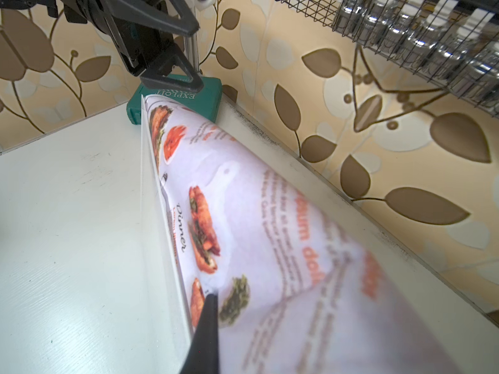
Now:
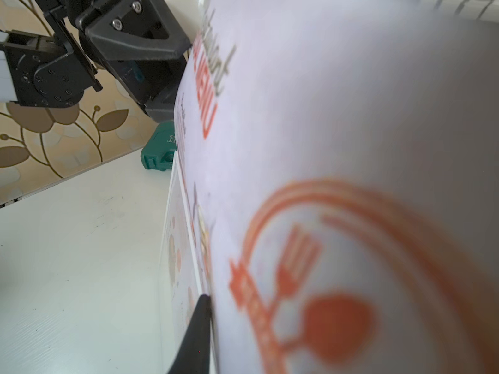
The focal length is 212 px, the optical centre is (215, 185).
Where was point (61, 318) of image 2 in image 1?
[53, 270]
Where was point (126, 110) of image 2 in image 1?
[108, 58]
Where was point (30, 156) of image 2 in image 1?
[4, 107]
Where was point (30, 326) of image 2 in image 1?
[23, 277]
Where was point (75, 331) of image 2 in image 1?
[67, 281]
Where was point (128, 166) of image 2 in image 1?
[114, 120]
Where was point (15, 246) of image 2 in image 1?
[0, 202]
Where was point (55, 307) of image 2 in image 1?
[46, 260]
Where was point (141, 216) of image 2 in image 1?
[129, 173]
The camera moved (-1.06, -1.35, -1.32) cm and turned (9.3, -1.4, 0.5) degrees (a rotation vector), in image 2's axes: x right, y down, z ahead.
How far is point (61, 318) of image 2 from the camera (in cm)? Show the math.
Same point in image 1: (53, 270)
Lens distortion: small, but non-square pixels can throw off triangulation
Depth: about 39.4 cm
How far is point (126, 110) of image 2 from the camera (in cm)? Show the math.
Same point in image 1: (108, 58)
Lens distortion: small, but non-square pixels can throw off triangulation
Depth: about 72.6 cm
